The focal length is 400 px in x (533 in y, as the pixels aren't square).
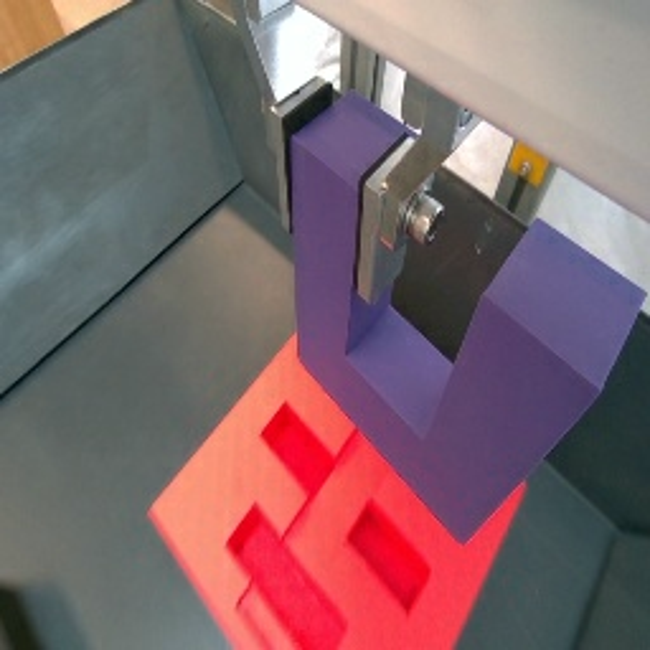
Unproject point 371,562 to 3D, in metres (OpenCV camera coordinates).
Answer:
(0.049, 0.162, 0.357)

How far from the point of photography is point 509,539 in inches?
14.66

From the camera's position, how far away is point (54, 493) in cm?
38.8

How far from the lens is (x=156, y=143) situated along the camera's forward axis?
0.507m

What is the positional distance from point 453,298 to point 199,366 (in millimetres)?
283

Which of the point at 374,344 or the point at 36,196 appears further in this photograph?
the point at 36,196

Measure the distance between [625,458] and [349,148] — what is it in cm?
36.7

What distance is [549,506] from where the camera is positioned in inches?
15.15

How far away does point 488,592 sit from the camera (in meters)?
0.354

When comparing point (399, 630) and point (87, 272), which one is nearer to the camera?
point (399, 630)

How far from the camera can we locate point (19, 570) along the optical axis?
359mm

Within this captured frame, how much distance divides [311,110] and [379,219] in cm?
3.9

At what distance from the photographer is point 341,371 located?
0.566 ft

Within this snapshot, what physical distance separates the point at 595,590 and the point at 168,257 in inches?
20.95

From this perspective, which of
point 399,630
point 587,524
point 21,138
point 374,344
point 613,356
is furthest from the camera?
point 21,138

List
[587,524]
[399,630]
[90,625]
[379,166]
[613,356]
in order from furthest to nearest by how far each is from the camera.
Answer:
1. [587,524]
2. [90,625]
3. [399,630]
4. [379,166]
5. [613,356]

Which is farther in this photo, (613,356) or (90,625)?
(90,625)

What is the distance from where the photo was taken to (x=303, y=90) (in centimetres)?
12.7

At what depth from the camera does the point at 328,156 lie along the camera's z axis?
0.121 m

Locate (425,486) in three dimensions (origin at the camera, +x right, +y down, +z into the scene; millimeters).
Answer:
(45, 50, 164)

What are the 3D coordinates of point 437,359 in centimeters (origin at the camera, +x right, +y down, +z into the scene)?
(5.1, 1.1, 16.7)

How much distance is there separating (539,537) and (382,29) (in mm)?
406

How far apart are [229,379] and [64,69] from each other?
332 mm
